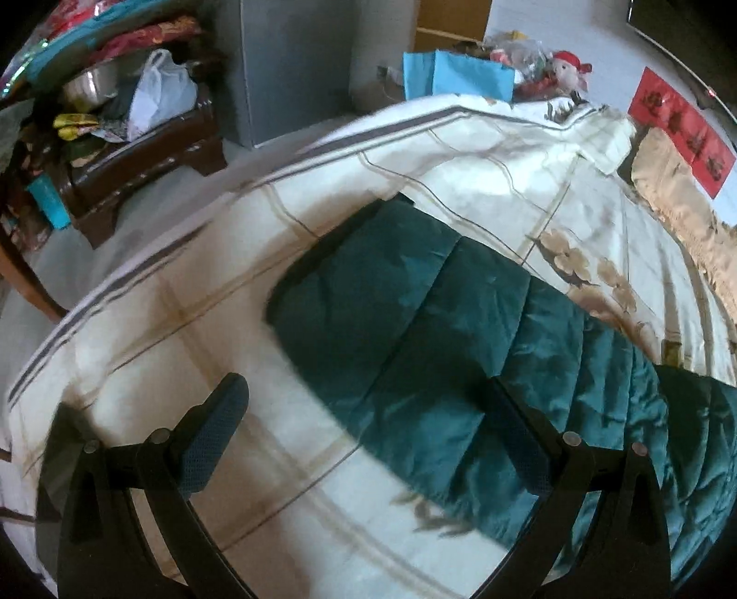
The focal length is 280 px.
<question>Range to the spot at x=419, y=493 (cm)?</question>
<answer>9.9 cm</answer>
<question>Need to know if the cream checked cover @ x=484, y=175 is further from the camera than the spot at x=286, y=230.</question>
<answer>Yes</answer>
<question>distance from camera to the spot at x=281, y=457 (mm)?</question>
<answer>105 mm</answer>
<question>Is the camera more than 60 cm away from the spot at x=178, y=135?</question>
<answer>Yes</answer>
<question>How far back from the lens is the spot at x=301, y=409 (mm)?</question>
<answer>118 mm</answer>
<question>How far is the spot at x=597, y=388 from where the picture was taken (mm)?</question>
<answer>102 mm</answer>
